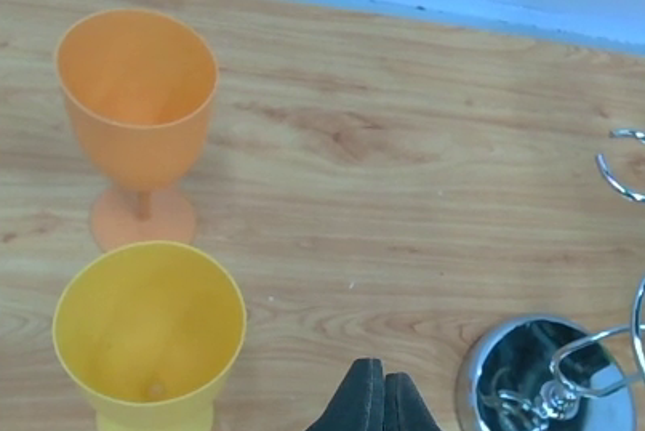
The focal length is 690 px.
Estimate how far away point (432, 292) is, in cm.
55.8
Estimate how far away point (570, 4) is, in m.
0.728
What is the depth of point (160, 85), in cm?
42.4
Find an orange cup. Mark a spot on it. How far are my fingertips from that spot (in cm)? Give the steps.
Where the fingertips would meet: at (381, 384), depth ≈ 14.9 cm
Orange cup: at (135, 58), depth ≈ 40.8 cm
Ahead = object depth - fingertip depth = 40.8 - 14.9 = 25.9 cm
Right of the fingertips ≈ -14.8 cm
Down from the fingertips ≈ -16.1 cm
Distance = √(ahead² + right² + down²) = √(25.9² + (-14.8)² + (-16.1)²) = 33.9 cm
